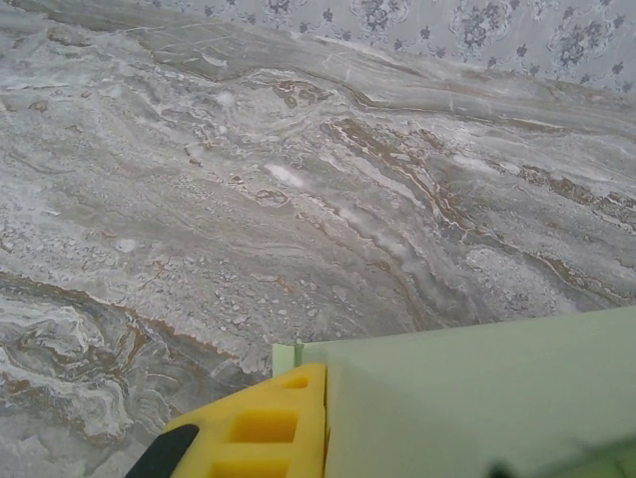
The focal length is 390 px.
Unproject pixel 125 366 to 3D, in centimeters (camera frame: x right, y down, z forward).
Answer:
(-8.9, 5.9, 18.1)

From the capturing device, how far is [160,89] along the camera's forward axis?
33.8 cm

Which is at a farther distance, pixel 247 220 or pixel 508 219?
pixel 508 219

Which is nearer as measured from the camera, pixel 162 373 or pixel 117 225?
pixel 162 373

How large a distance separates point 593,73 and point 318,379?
0.555 metres

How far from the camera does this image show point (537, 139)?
35.7cm

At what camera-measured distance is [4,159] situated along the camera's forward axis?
10.28 inches

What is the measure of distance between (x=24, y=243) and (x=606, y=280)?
1.165ft

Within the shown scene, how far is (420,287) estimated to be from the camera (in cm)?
23.1

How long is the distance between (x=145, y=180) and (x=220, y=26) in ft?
0.865

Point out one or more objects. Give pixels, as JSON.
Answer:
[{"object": "card", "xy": [476, 399]}]

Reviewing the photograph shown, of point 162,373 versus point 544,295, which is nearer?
point 162,373

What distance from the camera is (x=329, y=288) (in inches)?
8.78

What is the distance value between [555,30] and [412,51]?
0.517ft

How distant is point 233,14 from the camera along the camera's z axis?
469mm

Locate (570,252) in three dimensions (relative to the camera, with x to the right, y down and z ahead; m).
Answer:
(0.173, 0.009, 0.264)

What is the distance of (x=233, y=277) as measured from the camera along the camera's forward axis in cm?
22.0

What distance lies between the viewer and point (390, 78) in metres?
0.400
